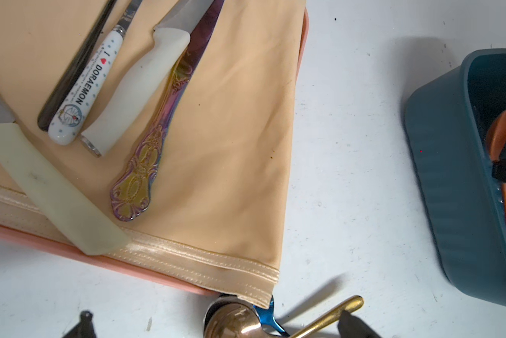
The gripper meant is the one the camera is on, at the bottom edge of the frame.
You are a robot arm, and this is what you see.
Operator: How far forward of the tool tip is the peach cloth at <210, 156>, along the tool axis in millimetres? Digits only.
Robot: 126
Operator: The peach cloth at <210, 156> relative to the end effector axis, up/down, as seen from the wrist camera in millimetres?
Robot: up 14
